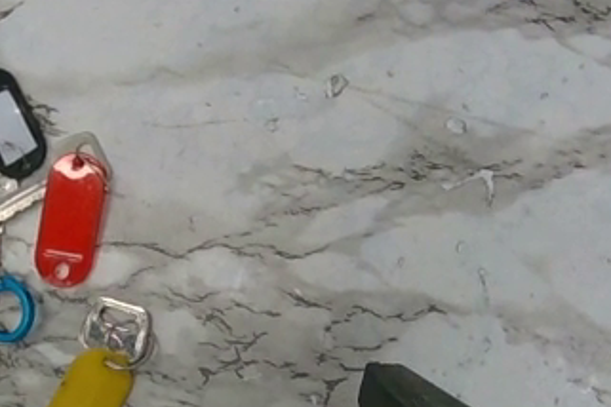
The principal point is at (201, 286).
Write the position of the red key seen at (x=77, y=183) relative to the camera as x, y, z, in inches, using the axes x forward, y left, z up.
(10.6, 1.8, 1.5)
